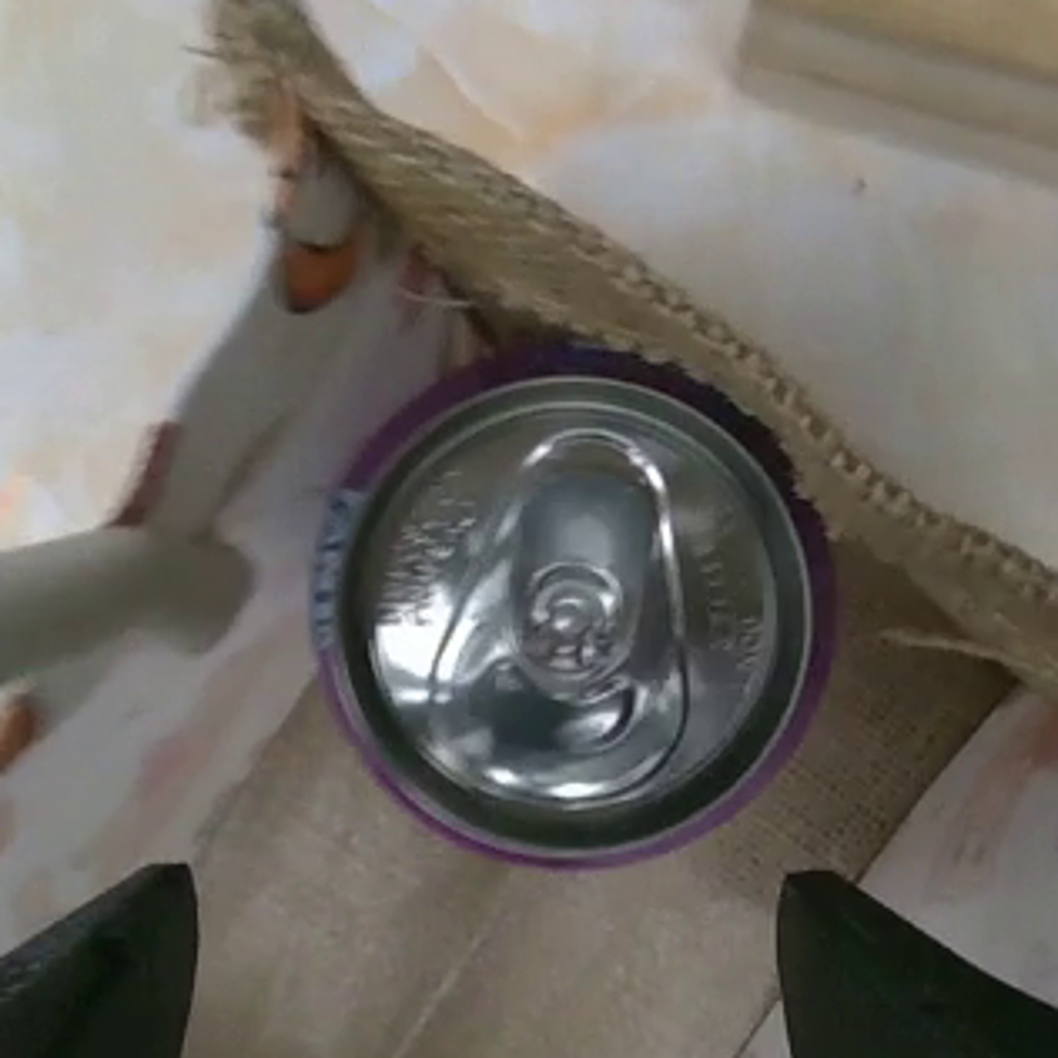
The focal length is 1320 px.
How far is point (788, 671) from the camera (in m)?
0.149
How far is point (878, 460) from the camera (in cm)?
25.3
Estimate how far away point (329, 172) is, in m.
0.111
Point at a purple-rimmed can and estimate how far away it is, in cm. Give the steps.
Position in the image: (577, 577)
Edge pixels: (457, 376), (687, 838)
Size in the image = sqrt((687 - 457)^2 + (838 - 376)^2) = 516 px
Physical size ≈ 5.9 cm
Depth = focal length * physical size / size in the image = 1320 * 5.9 / 516 = 15.1 cm
